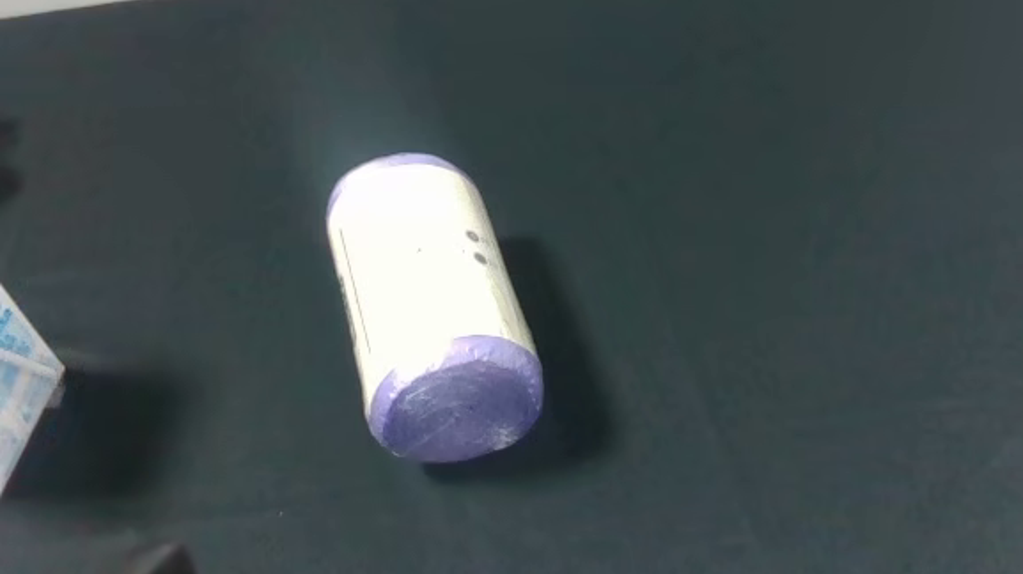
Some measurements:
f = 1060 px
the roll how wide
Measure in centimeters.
about 6.3 centimeters

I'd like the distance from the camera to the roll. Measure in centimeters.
about 37.6 centimeters

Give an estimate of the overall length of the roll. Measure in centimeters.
about 12.8 centimeters

